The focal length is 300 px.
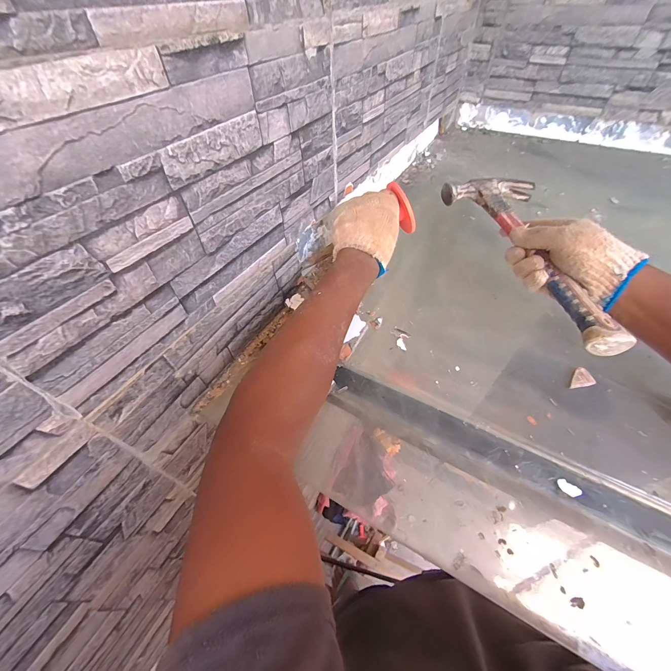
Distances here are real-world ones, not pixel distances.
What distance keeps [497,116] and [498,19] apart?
0.186m

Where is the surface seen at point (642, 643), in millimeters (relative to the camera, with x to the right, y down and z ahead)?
(228, 229, 222)

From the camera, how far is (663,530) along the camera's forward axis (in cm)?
26.8

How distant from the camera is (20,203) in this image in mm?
164

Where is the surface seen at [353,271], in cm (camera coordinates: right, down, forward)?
(2.2, -7.7, 36.4)

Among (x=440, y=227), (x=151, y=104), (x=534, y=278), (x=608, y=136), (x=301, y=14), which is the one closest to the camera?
(x=151, y=104)

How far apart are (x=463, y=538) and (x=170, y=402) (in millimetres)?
314

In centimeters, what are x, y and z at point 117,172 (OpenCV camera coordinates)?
(-14.4, -10.8, 19.8)

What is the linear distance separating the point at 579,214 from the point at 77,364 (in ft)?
2.532

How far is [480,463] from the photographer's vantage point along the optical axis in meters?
0.309

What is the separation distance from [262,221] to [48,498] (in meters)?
0.313

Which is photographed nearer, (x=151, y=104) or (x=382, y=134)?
(x=151, y=104)

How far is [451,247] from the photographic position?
1.749ft

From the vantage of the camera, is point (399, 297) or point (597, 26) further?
point (597, 26)

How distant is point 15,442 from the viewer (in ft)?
0.668

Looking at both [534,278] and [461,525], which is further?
[534,278]

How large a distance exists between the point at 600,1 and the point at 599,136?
24.2cm

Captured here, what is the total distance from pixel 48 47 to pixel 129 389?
22.9cm

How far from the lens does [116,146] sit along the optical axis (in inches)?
7.58

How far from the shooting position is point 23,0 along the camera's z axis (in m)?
0.139

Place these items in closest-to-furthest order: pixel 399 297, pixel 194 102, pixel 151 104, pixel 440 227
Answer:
pixel 151 104 < pixel 194 102 < pixel 399 297 < pixel 440 227

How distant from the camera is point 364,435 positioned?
1.092ft

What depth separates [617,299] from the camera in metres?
0.317
